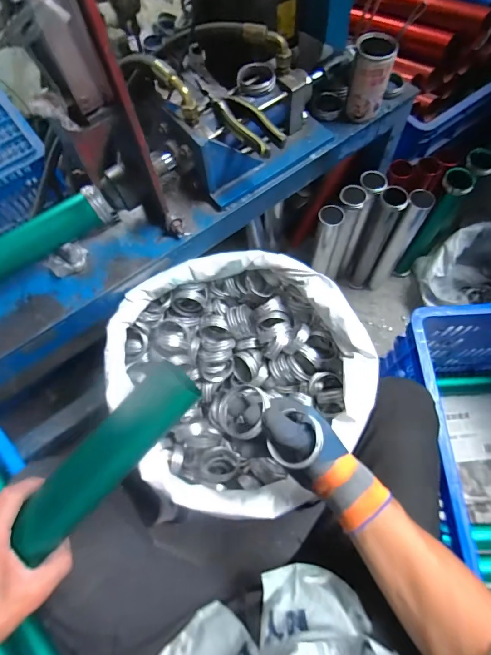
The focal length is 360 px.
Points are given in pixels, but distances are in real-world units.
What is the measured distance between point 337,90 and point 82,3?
0.487 meters

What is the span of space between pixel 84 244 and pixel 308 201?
659 millimetres

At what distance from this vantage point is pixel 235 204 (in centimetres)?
59.3

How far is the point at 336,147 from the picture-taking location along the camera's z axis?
25.50 inches

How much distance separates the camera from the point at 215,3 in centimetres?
63.7

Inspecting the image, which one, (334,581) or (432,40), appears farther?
(432,40)

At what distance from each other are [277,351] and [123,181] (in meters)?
0.344

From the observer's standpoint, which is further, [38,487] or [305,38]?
[305,38]

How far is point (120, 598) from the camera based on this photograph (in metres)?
0.429

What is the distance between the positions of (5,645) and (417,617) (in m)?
0.624

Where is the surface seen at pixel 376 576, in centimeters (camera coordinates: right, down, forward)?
(13.2, 25.1, 36.2)

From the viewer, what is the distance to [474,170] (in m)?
0.792

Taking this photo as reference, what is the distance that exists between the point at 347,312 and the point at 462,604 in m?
0.349

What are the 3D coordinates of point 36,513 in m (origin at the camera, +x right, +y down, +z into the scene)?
(-0.187, 0.166, 0.321)

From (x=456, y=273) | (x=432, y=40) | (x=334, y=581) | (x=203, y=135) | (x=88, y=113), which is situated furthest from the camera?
(x=456, y=273)

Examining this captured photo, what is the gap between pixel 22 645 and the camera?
1.880 ft

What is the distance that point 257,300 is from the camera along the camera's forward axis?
0.639 m

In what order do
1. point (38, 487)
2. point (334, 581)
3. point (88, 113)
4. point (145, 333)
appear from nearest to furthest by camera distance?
1. point (38, 487)
2. point (88, 113)
3. point (334, 581)
4. point (145, 333)

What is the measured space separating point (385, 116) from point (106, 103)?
52.2cm

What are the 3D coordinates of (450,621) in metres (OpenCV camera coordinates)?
(0.186, 0.266, 0.325)

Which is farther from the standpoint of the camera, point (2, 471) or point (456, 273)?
point (456, 273)

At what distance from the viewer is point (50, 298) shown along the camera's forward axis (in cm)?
52.7

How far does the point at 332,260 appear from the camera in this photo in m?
0.940
